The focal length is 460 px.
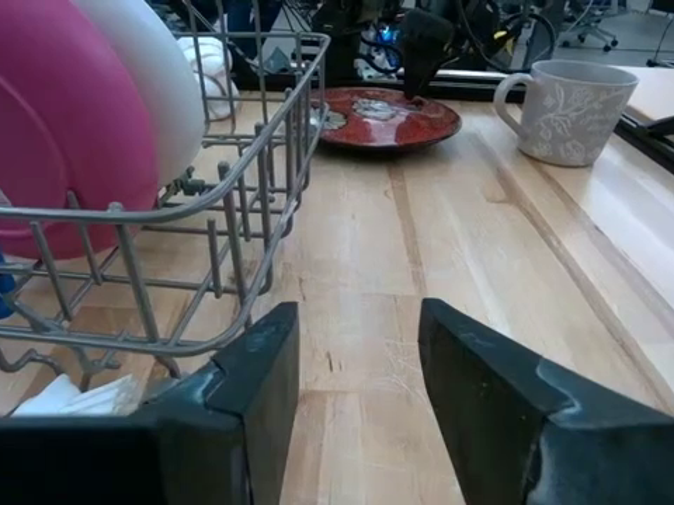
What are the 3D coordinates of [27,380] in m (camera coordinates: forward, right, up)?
(0.228, -0.162, -0.067)

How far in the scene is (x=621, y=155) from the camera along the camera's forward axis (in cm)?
55.2

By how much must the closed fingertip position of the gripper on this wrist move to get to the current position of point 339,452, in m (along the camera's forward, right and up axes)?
(0.101, -0.004, -0.075)

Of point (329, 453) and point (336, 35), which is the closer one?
point (329, 453)

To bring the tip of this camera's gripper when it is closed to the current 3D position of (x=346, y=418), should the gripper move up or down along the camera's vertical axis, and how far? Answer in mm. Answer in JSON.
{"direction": "down", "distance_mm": 64}

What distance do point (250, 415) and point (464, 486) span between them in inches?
1.80

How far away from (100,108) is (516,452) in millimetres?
203

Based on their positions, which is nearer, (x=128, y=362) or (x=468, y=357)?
(x=468, y=357)

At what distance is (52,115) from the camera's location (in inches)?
7.41

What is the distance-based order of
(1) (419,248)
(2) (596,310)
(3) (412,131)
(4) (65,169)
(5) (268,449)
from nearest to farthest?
(5) (268,449)
(4) (65,169)
(2) (596,310)
(1) (419,248)
(3) (412,131)

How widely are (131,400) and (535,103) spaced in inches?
19.17

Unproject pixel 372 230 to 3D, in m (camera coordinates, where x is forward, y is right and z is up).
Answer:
(0.373, 0.029, 0.018)

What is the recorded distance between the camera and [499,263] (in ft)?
1.140

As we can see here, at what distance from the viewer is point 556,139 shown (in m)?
0.498

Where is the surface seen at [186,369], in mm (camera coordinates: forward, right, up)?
(240, -81, -63)

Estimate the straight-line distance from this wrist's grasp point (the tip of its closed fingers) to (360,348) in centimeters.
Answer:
16.0

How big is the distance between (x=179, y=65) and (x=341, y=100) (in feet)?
1.258

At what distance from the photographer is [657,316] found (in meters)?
0.310

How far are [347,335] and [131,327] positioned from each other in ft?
0.422

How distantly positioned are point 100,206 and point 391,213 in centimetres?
24.4

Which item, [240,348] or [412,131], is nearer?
[240,348]

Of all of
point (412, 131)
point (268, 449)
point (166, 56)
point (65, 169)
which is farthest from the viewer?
point (412, 131)

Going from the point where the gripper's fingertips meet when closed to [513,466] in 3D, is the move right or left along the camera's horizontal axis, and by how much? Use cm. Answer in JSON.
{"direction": "right", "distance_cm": 2.0}

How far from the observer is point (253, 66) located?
686mm

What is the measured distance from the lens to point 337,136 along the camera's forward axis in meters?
0.491

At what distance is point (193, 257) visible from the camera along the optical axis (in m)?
0.325

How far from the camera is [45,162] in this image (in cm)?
20.0
